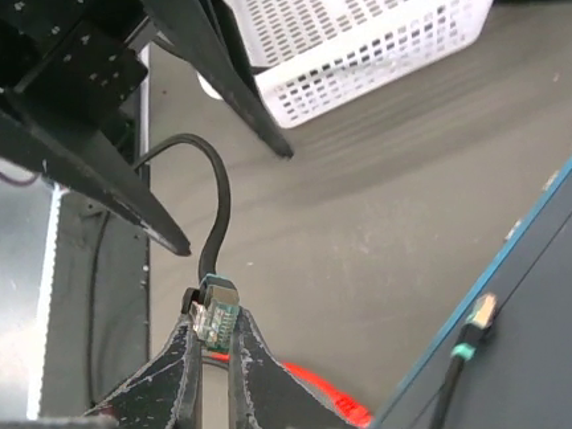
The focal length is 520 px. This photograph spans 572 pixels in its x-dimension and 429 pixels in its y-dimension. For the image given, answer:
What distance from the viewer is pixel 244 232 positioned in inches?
18.38

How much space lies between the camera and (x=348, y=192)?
45.0cm

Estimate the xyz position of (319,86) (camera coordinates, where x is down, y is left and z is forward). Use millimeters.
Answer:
(-106, -27, 447)

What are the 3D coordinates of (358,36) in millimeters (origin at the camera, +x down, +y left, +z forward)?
(-128, -51, 390)

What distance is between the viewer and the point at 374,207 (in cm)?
43.5

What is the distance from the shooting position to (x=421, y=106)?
46.7 cm

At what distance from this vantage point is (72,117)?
0.216m

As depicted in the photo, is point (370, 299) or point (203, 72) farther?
point (370, 299)

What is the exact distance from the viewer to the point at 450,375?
0.302m

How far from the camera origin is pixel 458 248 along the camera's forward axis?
0.394 m

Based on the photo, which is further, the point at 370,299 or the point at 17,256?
the point at 17,256

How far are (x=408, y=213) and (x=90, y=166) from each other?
0.286 m

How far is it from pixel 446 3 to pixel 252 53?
8.96 inches

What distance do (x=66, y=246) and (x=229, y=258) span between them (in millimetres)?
195

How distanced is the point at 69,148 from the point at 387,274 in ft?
0.905

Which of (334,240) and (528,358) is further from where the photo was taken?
(334,240)

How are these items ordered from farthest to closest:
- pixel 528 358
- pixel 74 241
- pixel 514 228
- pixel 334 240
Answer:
pixel 74 241 → pixel 334 240 → pixel 514 228 → pixel 528 358

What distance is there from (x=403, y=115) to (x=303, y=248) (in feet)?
0.479

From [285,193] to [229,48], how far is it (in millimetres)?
254

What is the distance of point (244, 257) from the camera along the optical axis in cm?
45.4

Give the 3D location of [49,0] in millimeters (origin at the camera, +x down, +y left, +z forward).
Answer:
(-73, 81, 174)

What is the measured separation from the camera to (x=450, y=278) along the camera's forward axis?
1.264 ft

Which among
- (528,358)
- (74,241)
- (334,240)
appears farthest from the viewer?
(74,241)
